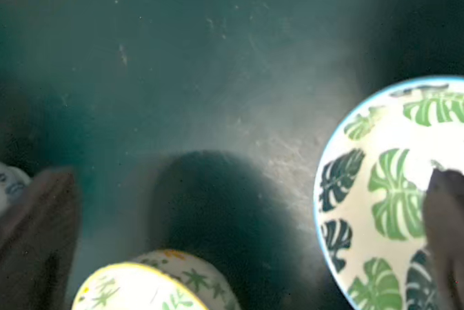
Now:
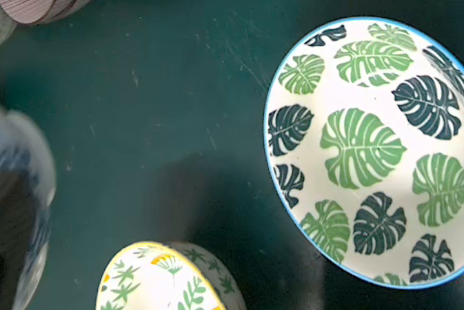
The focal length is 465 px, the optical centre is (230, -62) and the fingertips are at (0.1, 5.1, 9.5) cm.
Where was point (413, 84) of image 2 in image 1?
out of view
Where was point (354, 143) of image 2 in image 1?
[405, 186]
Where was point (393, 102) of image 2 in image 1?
out of view
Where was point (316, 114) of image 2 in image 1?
[368, 154]
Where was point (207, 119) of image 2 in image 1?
[212, 117]
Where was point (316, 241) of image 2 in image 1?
out of view
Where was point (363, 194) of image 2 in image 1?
[412, 247]
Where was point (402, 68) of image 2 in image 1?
out of view
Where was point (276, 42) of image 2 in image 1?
[316, 50]
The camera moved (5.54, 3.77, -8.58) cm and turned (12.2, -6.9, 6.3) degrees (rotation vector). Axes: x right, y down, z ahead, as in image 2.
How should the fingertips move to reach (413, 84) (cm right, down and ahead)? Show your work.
In image 1: out of view, so can't triangulate
Depth ≈ 26.5 cm
Right of the camera ≈ 10.4 cm
Down from the camera ≈ 7.8 cm
From the fingertips = (right, down, depth) - fingertips = (10.4, 7.8, 26.5) - (0.1, 5.1, 9.5) = (10.3, 2.7, 17.0) cm
Between the fingers? no
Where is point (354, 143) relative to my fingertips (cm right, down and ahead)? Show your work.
In image 1: (405, 186)
Lens distortion: small
Corrected for the turn = (405, 186) rotated by (-12.2, 6.9, -6.3) degrees = (546, 324)
Shift in x = 546 - 354 = 192 px
Pixels from centre = 546 - 230 = 316 px
Depth = (focal length * move right - pixels from centre * move ahead) / shift = (465 * 5.54 - 316 * (-8.58)) / 192 = (2576.1 - (-2711.28)) / 192 = 5287.38 / 192 = 27.5 cm
Right of the camera ≈ 7.4 cm
Down from the camera ≈ 11.3 cm
From the fingertips = (right, down, depth) - fingertips = (7.4, 11.3, 27.5) - (0.1, 5.1, 9.5) = (7.3, 6.2, 18.0) cm
Between the fingers? no
